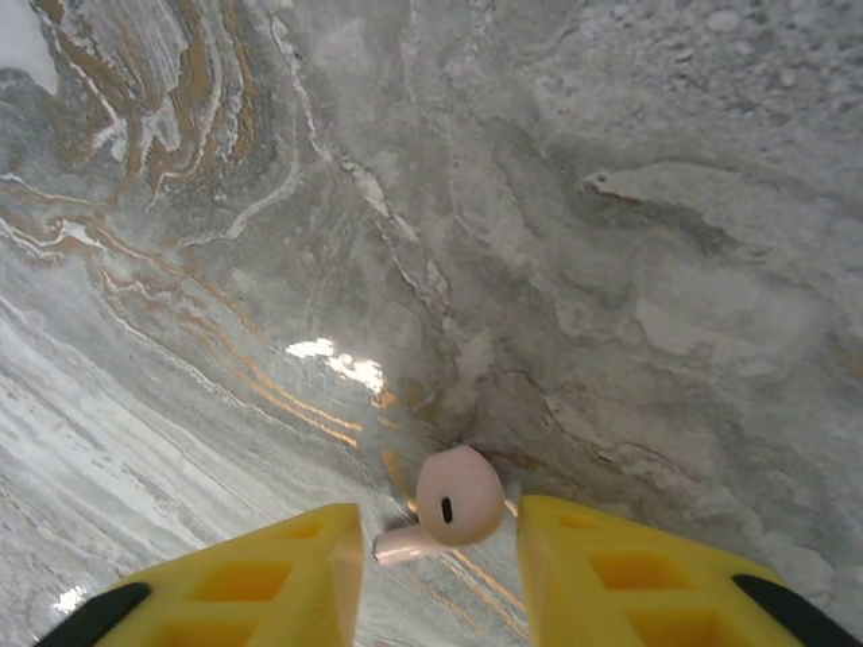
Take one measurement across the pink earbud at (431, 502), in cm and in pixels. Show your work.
Real span ≈ 1.3 cm
Opposite edges: (421, 471), (447, 547)
Apparent span = √((447 - 421)² + (547 - 471)²) = 80 px
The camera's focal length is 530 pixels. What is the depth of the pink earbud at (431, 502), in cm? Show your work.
Depth = focal length · real span / apparent span = 530 · 1.3 / 80 = 8.6 cm
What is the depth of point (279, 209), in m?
0.09
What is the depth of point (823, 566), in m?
0.08
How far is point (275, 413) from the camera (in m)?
0.10
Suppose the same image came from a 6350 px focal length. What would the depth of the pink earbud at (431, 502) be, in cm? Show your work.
Depth = focal length · real span / apparent span = 6350 · 1.3 / 80 = 103.2 cm
